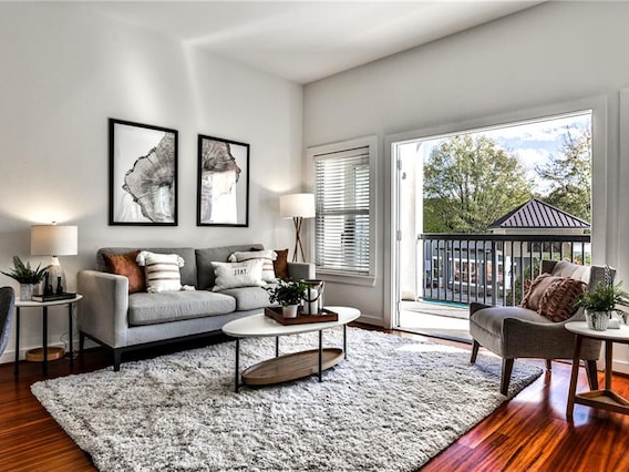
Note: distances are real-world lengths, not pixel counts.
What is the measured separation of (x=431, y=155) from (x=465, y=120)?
5137 mm

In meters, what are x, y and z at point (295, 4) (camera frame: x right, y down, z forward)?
(-0.17, -2.01, 3.62)

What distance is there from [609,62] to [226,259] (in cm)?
377

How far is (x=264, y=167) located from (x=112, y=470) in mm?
3894

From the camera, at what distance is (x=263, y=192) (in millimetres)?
5163

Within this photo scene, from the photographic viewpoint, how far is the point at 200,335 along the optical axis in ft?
11.4

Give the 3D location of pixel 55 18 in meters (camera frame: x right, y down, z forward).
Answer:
(-2.20, -1.85, 3.48)

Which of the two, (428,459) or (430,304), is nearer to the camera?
(428,459)

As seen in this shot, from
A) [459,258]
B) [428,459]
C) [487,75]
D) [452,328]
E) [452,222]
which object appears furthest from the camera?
[452,222]

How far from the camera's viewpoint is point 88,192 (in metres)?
3.70

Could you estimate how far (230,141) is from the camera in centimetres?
479

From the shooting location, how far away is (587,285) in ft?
9.23

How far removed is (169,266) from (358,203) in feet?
7.81

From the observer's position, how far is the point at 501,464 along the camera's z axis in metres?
1.90

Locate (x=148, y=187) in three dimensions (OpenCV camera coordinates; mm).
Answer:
(-1644, -478, 4086)

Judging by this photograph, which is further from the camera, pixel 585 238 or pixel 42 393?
pixel 585 238

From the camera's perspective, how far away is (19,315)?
3.19 metres

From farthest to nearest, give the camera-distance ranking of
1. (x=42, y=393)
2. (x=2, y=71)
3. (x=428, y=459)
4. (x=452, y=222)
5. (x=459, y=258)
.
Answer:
1. (x=452, y=222)
2. (x=459, y=258)
3. (x=2, y=71)
4. (x=42, y=393)
5. (x=428, y=459)

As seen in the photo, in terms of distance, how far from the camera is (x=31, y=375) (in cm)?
297

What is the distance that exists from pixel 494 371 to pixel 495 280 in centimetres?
293

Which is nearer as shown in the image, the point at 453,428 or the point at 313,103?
the point at 453,428

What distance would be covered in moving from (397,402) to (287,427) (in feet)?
2.34

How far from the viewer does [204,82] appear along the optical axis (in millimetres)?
4556
